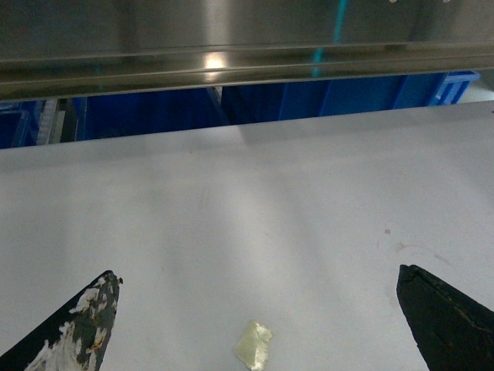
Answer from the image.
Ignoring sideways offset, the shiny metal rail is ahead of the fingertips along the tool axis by 19.8 cm.
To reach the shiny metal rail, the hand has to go left.
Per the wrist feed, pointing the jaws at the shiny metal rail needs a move up.
